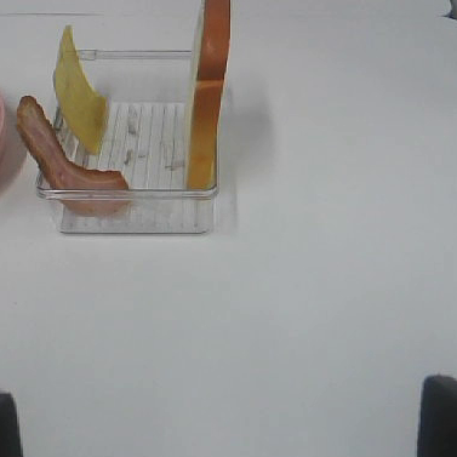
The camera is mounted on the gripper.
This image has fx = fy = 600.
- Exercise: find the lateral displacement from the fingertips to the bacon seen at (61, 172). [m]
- 0.105 m left
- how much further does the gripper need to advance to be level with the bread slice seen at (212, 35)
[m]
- 0.335 m
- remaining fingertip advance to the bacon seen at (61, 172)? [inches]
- 13.8 in
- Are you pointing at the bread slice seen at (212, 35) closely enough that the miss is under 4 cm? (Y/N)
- N
